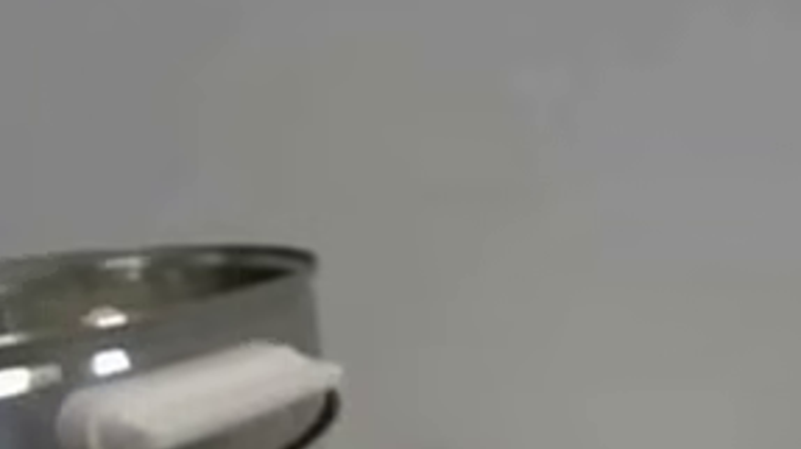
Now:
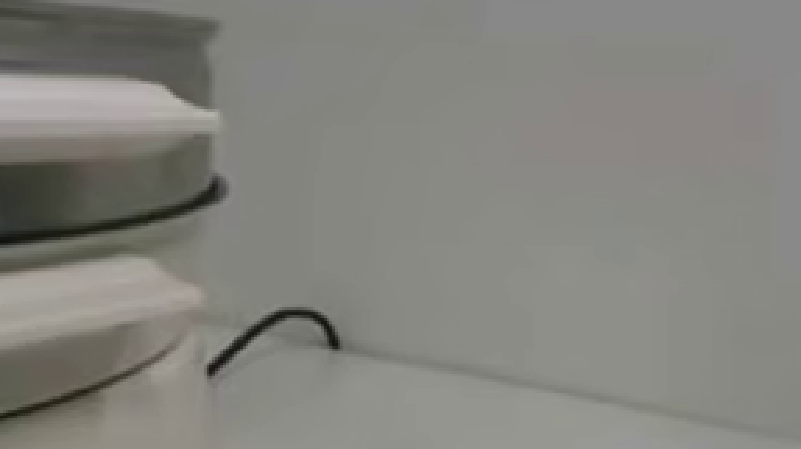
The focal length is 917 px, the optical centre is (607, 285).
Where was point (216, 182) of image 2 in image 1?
[331, 397]
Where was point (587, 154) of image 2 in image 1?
[651, 292]
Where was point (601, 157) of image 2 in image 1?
[664, 293]
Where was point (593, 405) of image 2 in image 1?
out of view
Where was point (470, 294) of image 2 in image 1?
[559, 433]
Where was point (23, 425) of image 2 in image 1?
out of view
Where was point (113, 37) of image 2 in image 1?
[241, 310]
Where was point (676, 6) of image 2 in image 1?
[715, 149]
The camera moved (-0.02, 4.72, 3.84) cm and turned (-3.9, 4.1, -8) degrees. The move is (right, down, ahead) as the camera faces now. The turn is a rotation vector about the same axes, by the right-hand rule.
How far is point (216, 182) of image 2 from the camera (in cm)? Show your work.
Match in image 1: (331, 397)
Lens distortion: small
Corrected for the turn = (331, 397) rotated by (3.9, -4.1, 8) degrees = (250, 291)
Disparity in y = 291 - 182 = 109 px
Pixels from centre = 291 - 285 = 6 px
Depth = (focal length · move down - pixels from centre · move ahead) / disparity = (917 · 4.72 - 6 · 3.84) / 109 = (4328.24 - 23.04) / 109 = 4305.2 / 109 = 39.5 cm
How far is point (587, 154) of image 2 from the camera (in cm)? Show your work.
Match in image 1: (651, 292)
Lens distortion: small
Corrected for the turn = (651, 292) rotated by (3.9, -4.1, 8) degrees = (589, 231)
Disparity in y = 231 - 154 = 77 px
Pixels from centre = 231 - 285 = -54 px
Depth = (focal length · move down - pixels from centre · move ahead) / disparity = (917 · 4.72 - (-54) · 3.84) / 77 = (4328.24 - (-207.36)) / 77 = 4535.6 / 77 = 58.9 cm
